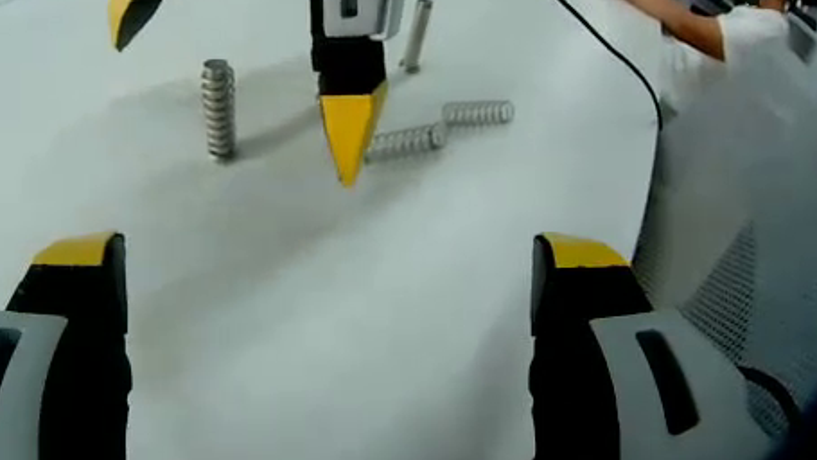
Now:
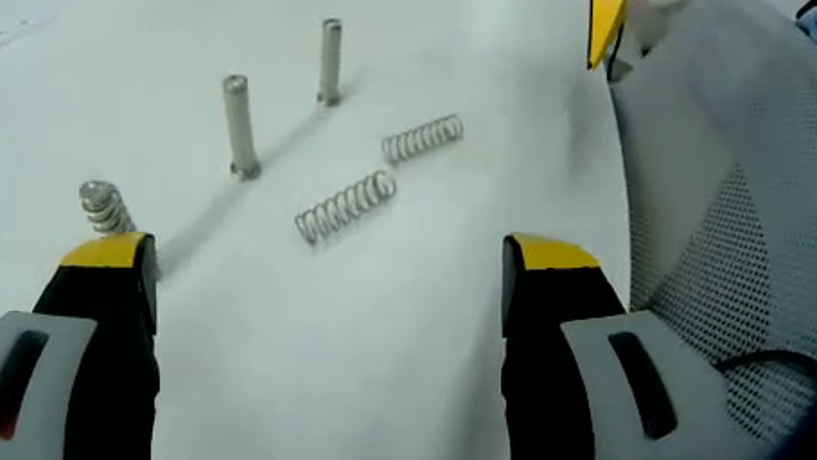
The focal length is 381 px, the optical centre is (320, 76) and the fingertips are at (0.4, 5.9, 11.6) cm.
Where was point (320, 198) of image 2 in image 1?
[384, 134]
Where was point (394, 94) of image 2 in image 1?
[466, 77]
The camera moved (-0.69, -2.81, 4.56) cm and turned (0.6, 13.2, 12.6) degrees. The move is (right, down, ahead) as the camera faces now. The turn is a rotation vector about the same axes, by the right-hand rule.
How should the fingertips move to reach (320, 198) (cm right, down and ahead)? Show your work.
Same point in image 1: (384, 134)
Lens distortion: small
Corrected for the turn = (384, 134) rotated by (-0.6, -13.2, -12.6) degrees = (308, 132)
Shift in y = 132 - 198 = -66 px
Pixels from centre = 132 - 76 = 56 px
Depth = (focal length · move down - pixels from centre · move ahead) / shift = (381 · (-2.81) - 56 · 4.56) / (-66) = (-1070.61 - 255.36) / (-66) = -1325.97 / (-66) = 20.1 cm
Right of the camera ≈ 0.0 cm
Down from the camera ≈ 6.7 cm
From the fingertips = (right, down, depth) - fingertips = (0.0, 6.7, 20.1) - (0.4, 5.9, 11.6) = (-0.4, 0.8, 8.5) cm
Between the fingers? no
